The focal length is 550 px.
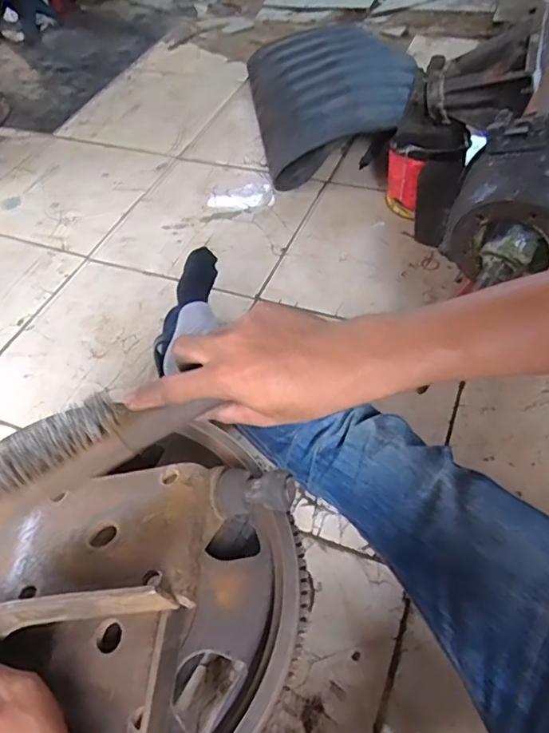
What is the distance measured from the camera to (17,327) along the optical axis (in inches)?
41.40

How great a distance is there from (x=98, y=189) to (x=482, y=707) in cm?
126.6

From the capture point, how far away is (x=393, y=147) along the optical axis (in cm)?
108.3

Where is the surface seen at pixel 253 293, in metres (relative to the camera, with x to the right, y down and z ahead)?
(-0.041, -0.143, 1.074)

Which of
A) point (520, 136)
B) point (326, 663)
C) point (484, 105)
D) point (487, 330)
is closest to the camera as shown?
point (487, 330)

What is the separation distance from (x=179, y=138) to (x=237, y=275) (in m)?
0.524

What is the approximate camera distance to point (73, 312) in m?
1.071

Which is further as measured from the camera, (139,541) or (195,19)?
(195,19)

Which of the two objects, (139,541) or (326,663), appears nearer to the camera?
(139,541)

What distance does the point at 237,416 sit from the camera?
1.230ft

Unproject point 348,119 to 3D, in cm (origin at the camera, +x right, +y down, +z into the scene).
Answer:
(15.5, -52.0, 115.5)

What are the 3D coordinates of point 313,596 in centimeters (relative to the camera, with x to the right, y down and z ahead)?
(5.1, 29.8, 71.2)

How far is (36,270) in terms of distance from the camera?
114.6 centimetres

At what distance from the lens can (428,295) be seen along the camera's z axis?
3.467 feet

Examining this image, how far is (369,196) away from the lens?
1.244 meters

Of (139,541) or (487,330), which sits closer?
(487,330)

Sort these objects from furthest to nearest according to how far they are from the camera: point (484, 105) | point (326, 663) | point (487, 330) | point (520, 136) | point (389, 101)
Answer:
point (389, 101)
point (484, 105)
point (326, 663)
point (520, 136)
point (487, 330)

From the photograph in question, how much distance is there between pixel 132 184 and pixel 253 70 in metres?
0.469

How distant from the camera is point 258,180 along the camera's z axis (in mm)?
1274

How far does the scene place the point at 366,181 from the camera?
1.243m

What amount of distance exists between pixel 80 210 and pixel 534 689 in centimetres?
123.2

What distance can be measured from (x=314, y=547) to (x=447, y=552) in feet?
0.901

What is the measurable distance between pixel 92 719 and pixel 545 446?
70.8cm
